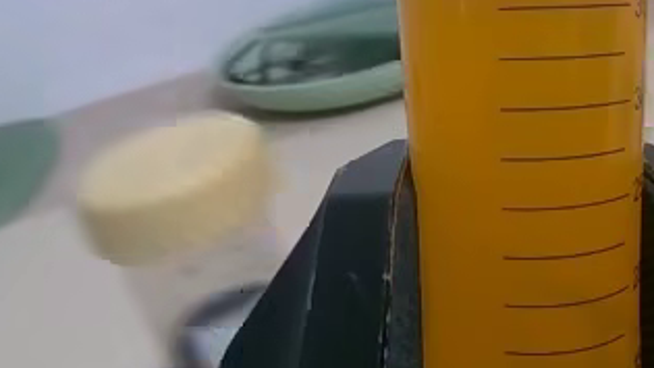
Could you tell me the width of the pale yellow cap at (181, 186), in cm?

3.5 cm

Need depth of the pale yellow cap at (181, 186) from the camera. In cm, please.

14.7 cm

